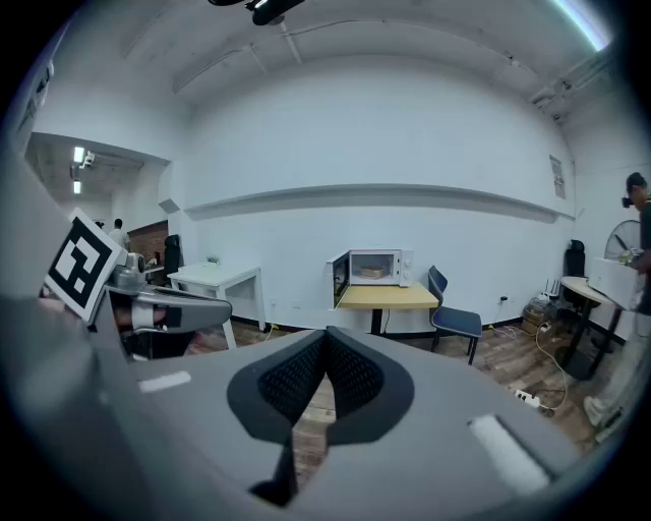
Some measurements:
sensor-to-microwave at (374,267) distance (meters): 1.1
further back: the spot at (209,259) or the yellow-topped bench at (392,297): spot at (209,259)
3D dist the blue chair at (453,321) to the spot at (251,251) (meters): 2.1
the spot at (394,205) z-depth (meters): 1.3
